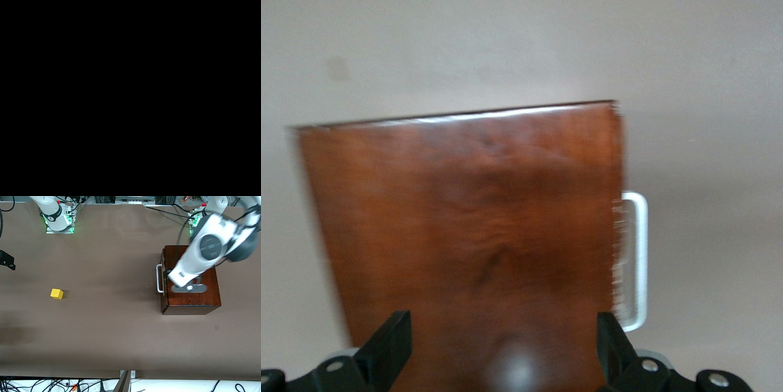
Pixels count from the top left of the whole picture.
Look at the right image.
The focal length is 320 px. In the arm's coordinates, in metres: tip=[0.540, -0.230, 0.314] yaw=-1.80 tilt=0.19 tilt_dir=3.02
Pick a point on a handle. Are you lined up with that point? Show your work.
Handle: pixel (641, 261)
Spot straight below the gripper: (509, 237)
Error right in the image ~ 0.206 m
Error up in the image ~ -0.138 m
Image right, in the arm's axes = (cos(yaw), sin(yaw)) = (cos(-1.80), sin(-1.80)) = (-0.227, -0.974)
Image up, in the arm's axes = (-sin(yaw), cos(yaw)) = (0.974, -0.227)
Move = error right * image right + error up * image up = 0.206 * (-0.227, -0.974) + (-0.138) * (0.974, -0.227) = (-0.181, -0.169) m
Goal = tip + move = (0.540, -0.230) + (-0.181, -0.169) = (0.359, -0.399) m
Length of the move = sqrt((-0.181)**2 + (-0.169)**2) = 0.248 m
Lined up (within 0.02 m)? 0.248 >= 0.02, so no
